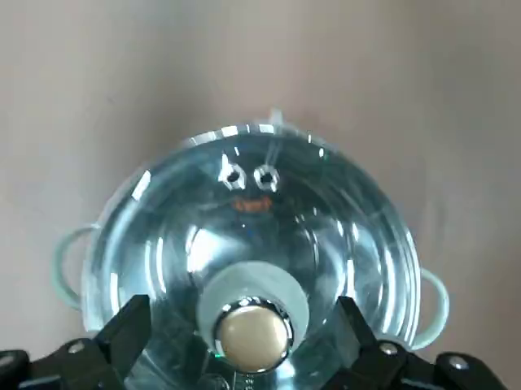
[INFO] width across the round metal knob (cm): 3
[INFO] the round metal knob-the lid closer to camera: round metal knob
